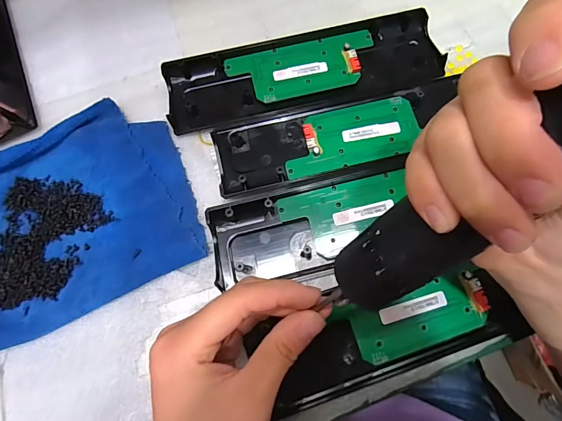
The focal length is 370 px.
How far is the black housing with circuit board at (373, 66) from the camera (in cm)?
33.4
